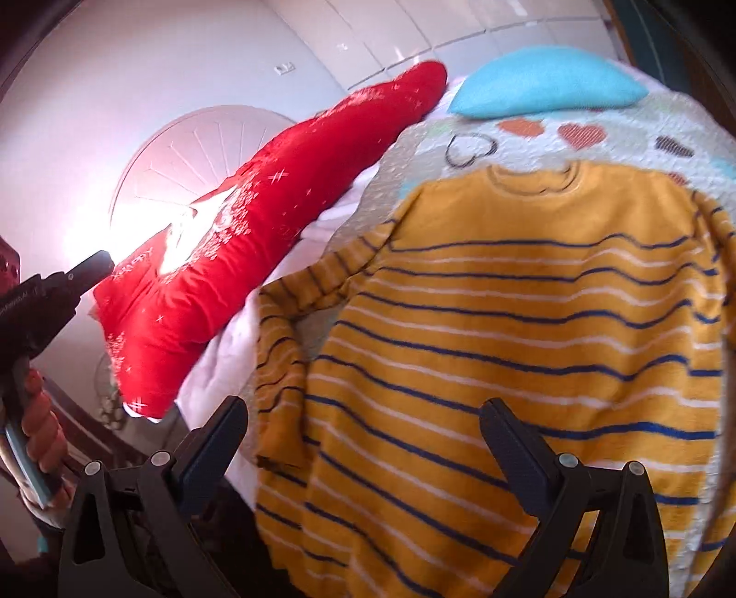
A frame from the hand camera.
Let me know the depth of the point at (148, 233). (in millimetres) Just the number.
978
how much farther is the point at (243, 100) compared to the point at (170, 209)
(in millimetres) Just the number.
218
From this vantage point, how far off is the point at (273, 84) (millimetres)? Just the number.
1389
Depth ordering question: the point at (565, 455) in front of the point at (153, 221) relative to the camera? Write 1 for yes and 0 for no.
1
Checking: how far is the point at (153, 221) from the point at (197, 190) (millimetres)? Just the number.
283
